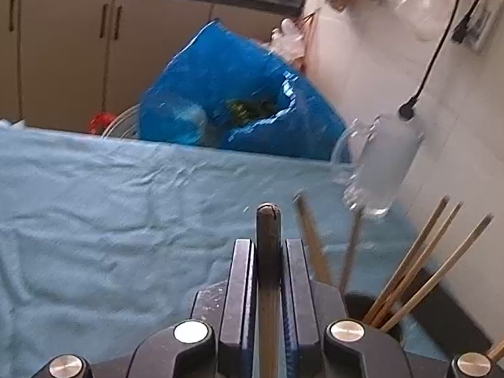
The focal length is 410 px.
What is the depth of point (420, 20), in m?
0.745
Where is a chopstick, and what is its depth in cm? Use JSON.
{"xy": [436, 278], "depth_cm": 32.9}
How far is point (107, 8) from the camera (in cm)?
134.5
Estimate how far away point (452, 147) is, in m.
0.726
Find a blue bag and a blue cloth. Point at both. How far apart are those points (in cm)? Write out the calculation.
Blue bag: at (186, 107), depth ≈ 86.5 cm
Blue cloth: at (64, 242), depth ≈ 43.1 cm
Offset across the image ≈ 20.7 cm
Depth offset = 86.5 − 43.1 = 43.4 cm
Total distance = √(offset across the image² + depth offset²) = √(20.7² + 43.4²) = 48.1 cm
